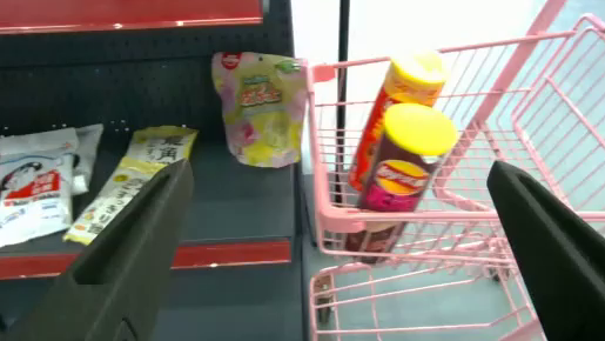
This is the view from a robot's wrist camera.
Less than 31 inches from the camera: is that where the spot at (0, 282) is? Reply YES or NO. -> NO.
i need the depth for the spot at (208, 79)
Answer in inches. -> The z-distance from the camera to the spot at (208, 79) is 29.4 inches.
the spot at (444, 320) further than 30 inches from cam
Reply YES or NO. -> YES.
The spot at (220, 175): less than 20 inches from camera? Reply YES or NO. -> NO.
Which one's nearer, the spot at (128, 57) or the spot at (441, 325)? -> Measured from the camera, the closer of the spot at (128, 57) and the spot at (441, 325) is the spot at (128, 57).
